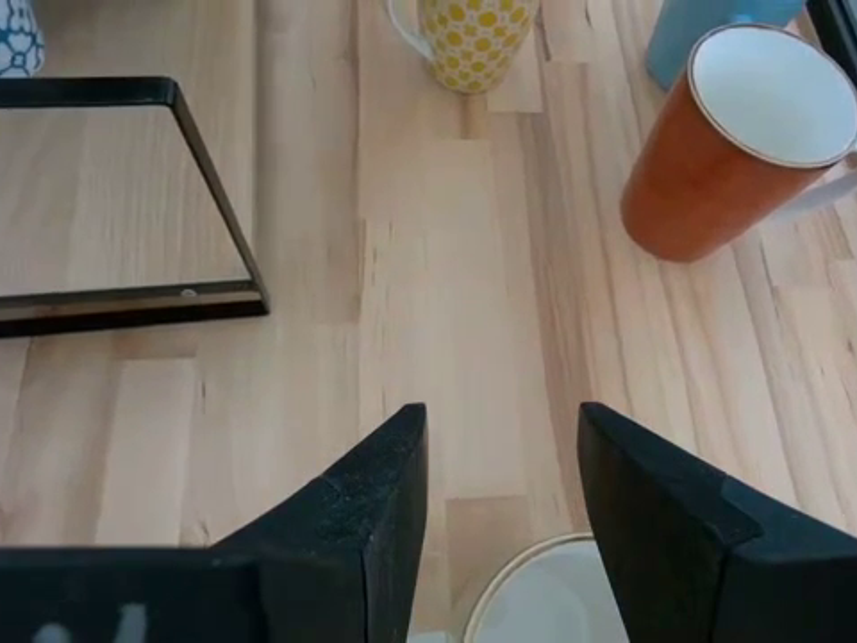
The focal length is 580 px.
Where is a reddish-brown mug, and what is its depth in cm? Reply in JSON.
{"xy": [757, 125], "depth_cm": 28.9}
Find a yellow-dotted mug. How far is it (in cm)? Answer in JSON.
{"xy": [468, 38], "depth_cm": 36.4}
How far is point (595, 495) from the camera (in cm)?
9.6
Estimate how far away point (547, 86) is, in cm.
43.7
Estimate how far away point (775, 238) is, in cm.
41.0
